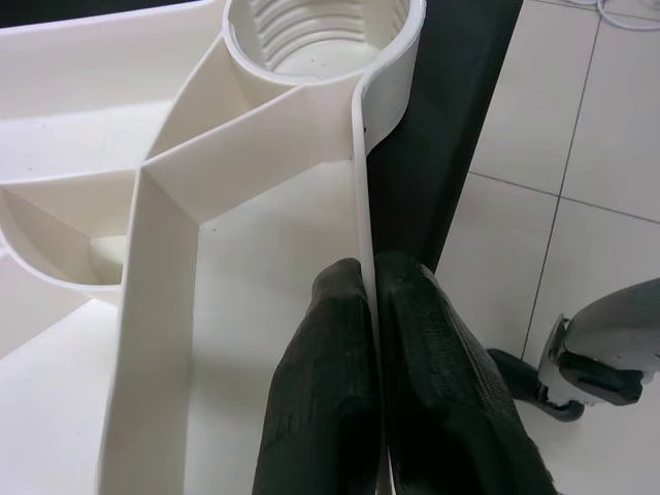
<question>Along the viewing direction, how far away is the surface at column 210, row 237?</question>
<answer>around 14.6 cm</answer>
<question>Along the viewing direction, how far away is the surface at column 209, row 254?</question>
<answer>around 14.3 cm</answer>
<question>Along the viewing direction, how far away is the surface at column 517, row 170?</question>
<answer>around 89.6 cm</answer>
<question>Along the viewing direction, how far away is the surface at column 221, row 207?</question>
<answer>around 14.9 cm</answer>
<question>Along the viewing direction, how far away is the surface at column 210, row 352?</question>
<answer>around 13.0 cm</answer>
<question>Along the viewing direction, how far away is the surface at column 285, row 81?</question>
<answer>around 11.8 cm</answer>
